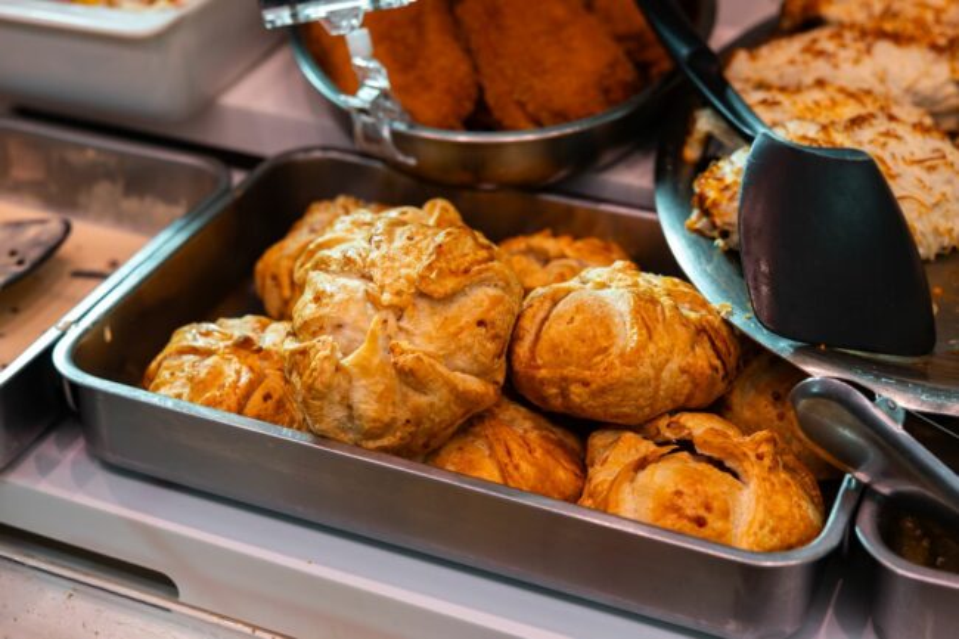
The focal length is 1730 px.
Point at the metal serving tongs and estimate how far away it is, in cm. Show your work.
Pixel: (871, 440)
Edges: (793, 390), (958, 498)
Span in pixels = sqrt((958 - 793)^2 + (498 - 390)^2) = 197 px
Physical span: about 7.8 cm
Depth = focal length * physical span / span in pixels = 1730 * 7.8 / 197 = 68.5 cm
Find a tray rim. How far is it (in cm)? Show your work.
Pixel: (407, 467)
Edges: (106, 295), (821, 555)
Span in pixels = sqrt((821 - 106)^2 + (555 - 295)^2) = 761 px
Physical span: about 31.2 cm
Depth = focal length * physical span / span in pixels = 1730 * 31.2 / 761 = 70.9 cm
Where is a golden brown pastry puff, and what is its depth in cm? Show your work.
Pixel: (400, 328)
Edges: (353, 443), (450, 204)
Span in pixels = sqrt((450 - 353)^2 + (443 - 204)^2) = 258 px
Physical span: about 10.9 cm
Depth = focal length * physical span / span in pixels = 1730 * 10.9 / 258 = 73.1 cm
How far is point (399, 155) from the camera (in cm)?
90.8
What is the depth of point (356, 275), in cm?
75.5
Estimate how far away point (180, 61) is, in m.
0.975
